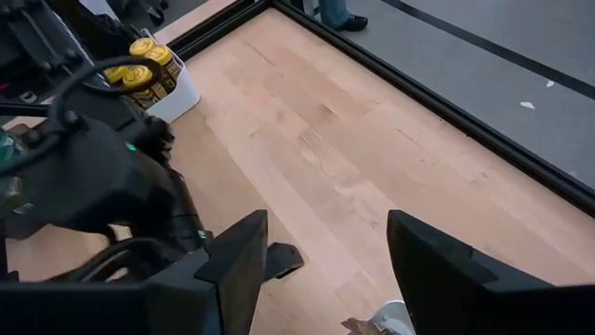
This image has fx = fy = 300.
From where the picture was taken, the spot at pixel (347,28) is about 1907mm away.
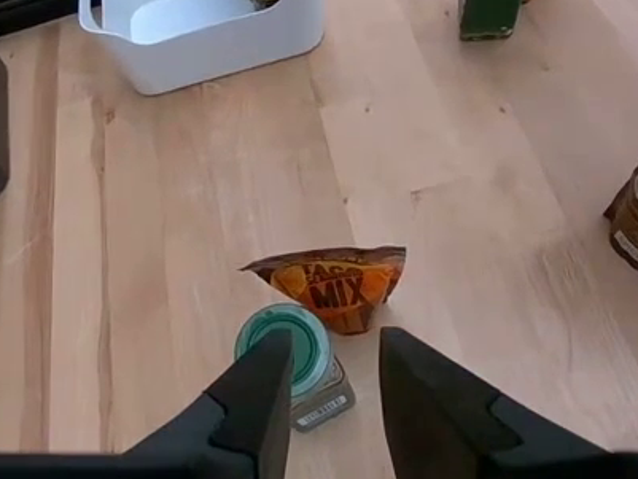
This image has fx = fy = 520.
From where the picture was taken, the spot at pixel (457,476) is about 69mm away.
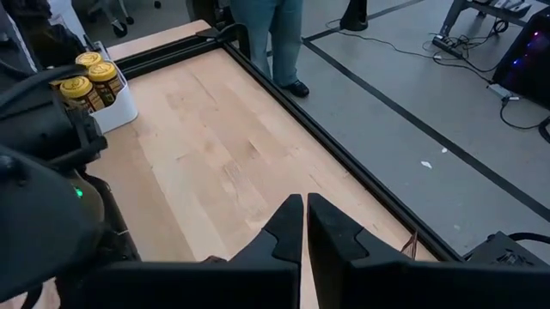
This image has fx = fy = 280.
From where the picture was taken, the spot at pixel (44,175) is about 146mm away.
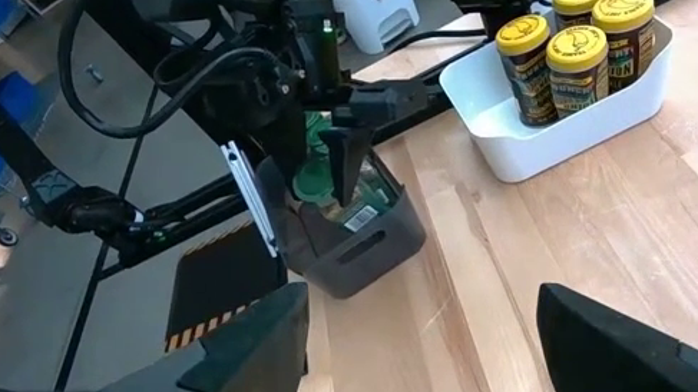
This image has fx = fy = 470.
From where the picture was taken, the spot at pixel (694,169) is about 390mm away.
